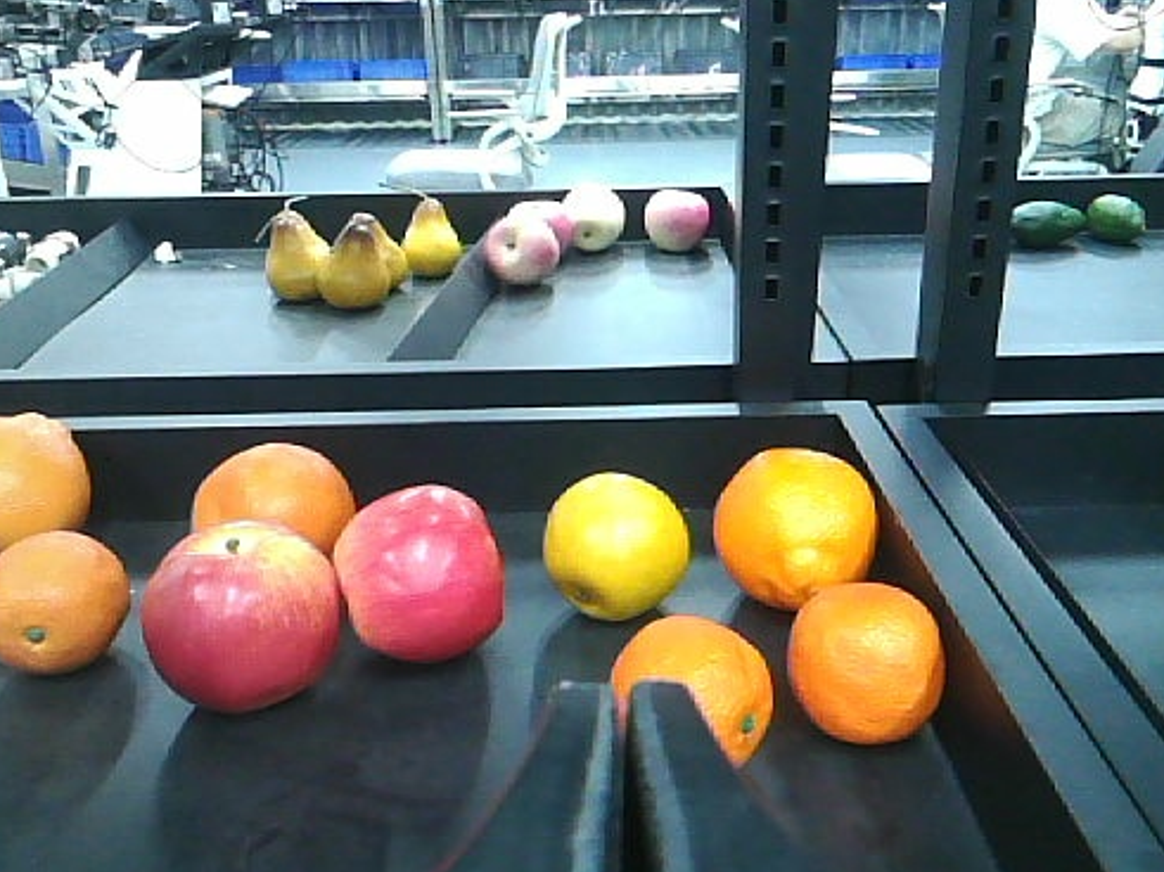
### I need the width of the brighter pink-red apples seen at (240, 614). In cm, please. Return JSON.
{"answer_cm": 9.3}

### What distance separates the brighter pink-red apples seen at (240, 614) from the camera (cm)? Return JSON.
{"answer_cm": 56.2}

